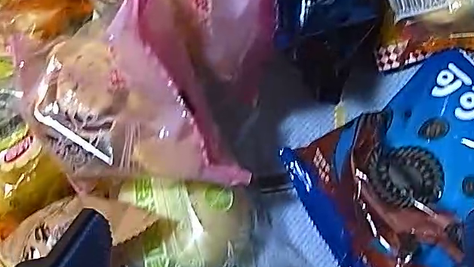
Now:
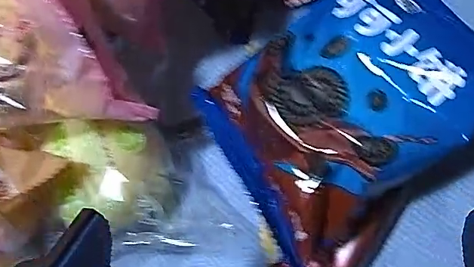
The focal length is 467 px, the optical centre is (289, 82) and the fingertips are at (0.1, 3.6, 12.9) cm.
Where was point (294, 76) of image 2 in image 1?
[392, 155]
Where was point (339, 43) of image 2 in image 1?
[436, 124]
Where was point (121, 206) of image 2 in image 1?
[203, 262]
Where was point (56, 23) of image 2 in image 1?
[155, 81]
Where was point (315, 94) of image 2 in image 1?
[412, 176]
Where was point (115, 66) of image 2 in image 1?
[212, 128]
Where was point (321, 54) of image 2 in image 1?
[418, 133]
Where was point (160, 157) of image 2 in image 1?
[245, 216]
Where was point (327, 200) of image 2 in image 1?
out of view
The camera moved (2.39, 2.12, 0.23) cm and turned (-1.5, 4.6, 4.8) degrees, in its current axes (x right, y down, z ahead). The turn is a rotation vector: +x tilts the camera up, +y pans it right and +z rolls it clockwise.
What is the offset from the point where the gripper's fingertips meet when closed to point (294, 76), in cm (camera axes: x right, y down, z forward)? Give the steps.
In image 1: (392, 155)
Lens distortion: small
Corrected for the turn = (392, 155) rotated by (1.5, -4.6, -4.8) degrees = (358, 134)
Parallax in x = 358 − 294 = 64 px
Pixels from centre = 358 − 289 = 69 px
Depth = (focal length × move right − pixels from centre × move ahead) ÷ parallax = (467 × 2.39 − 69 × 0.23) ÷ 64 = (1116.13 − 15.87) ÷ 64 = 1100.26 ÷ 64 = 17.2 cm
Right of the camera = (x − centre x) × depth ÷ focal length = (294 − 289) × 17.2 ÷ 467 = 0.2 cm
Down from the camera = (y − centre y) × depth ÷ focal length = (76 − 82) × 17.2 ÷ 467 = -0.2 cm
Offset = (right, down, depth) − fingertips = (0.2, -0.2, 17.2) − (0.1, 3.6, 12.9) = (0.1, -3.8, 4.3) cm
Between the fingers? no
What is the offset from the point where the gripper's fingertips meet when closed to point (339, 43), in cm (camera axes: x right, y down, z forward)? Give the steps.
In image 1: (436, 124)
Lens distortion: too large to triangulate
Depth by eye ≈ 16.7 cm
Right of the camera = (x − centre x) × depth ÷ focal length = (339 − 289) × 16.7 ÷ 467 = 1.8 cm
Down from the camera = (y − centre y) × depth ÷ focal length = (43 − 82) × 16.7 ÷ 467 = -1.4 cm
Offset = (right, down, depth) − fingertips = (1.8, -1.4, 16.7) − (0.1, 3.6, 12.9) = (1.7, -5.0, 3.8) cm
Between the fingers? no
